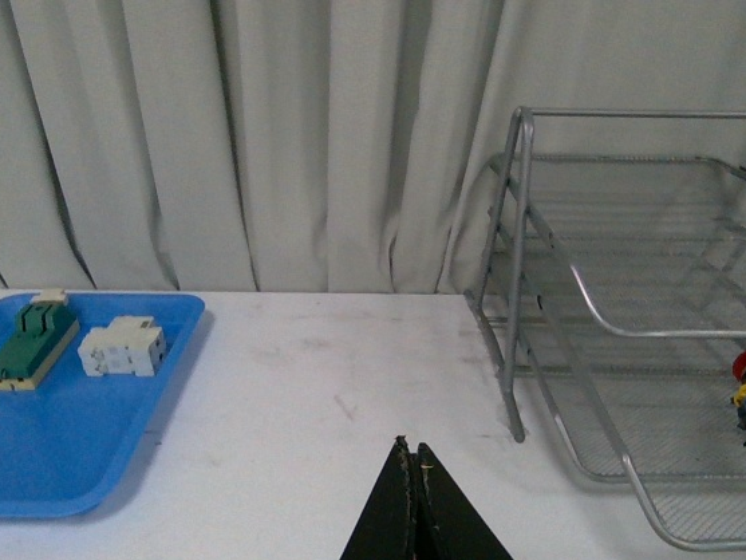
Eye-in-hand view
What's the range from the camera to the green-topped block?
A. 119.1 cm
B. 25.3 cm
C. 54.9 cm
C. 54.9 cm
What's the range from the camera to the white component?
A. 368.5 cm
B. 53.5 cm
C. 193.7 cm
D. 101.8 cm
B. 53.5 cm
open gripper how much for the white component?
A. 8.2 cm
B. 15.2 cm
C. 52.5 cm
D. 28.2 cm
A. 8.2 cm
How long would a straight line from the green-topped block at (x=32, y=346) to the white component at (x=122, y=348) be?
A. 10.1 cm
B. 4.7 cm
A. 10.1 cm
